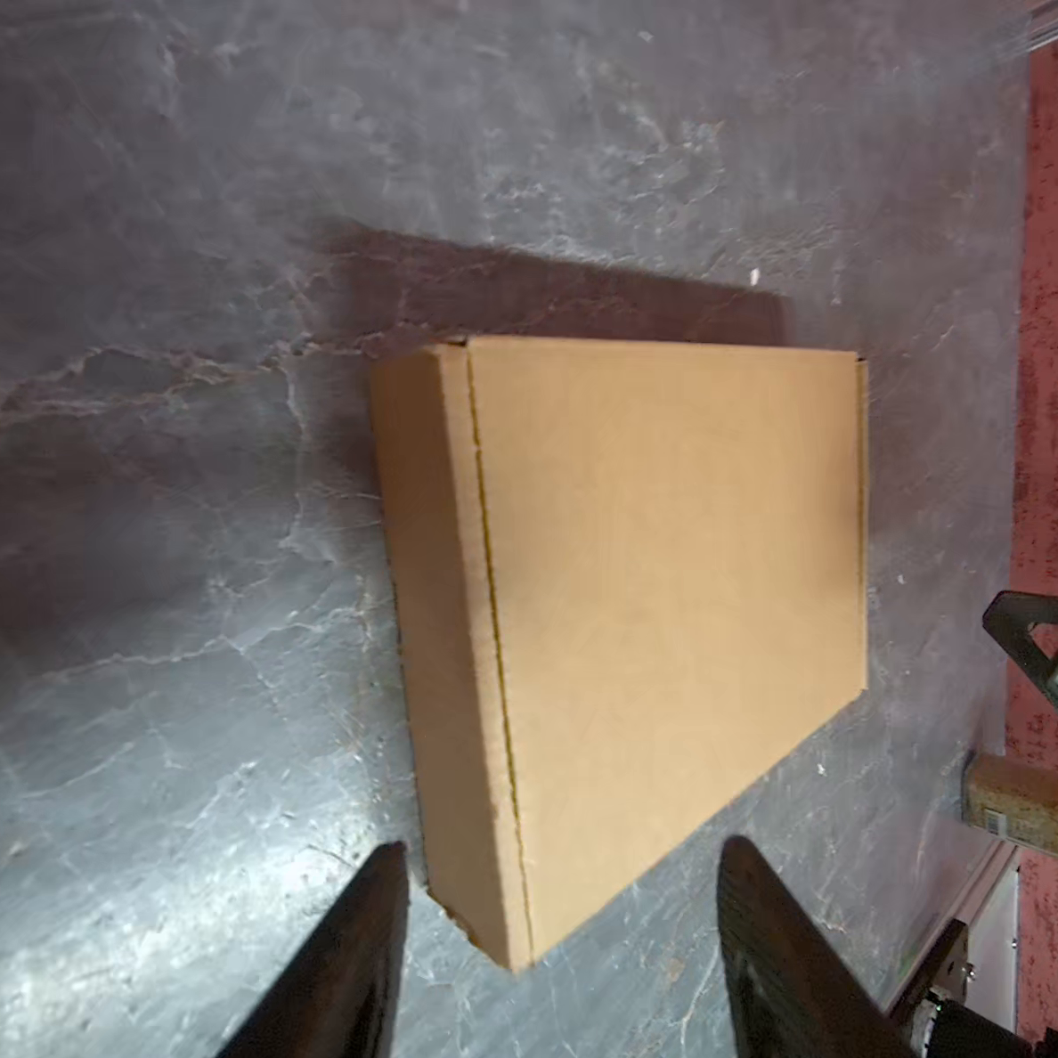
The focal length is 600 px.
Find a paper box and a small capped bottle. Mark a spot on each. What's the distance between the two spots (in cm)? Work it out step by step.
Paper box: pixel (638, 602), depth ~ 16.7 cm
Small capped bottle: pixel (1046, 820), depth ~ 46.4 cm
Difference across the image ~ 40.2 cm
Depth difference = 46.4 - 16.7 = 29.7 cm
Total distance = sqrt(difference across the image**2 + depth difference**2) = sqrt(40.2**2 + 29.7**2) = 50.0 cm
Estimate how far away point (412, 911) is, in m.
0.172
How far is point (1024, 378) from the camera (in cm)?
61.4
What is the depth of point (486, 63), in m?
0.175
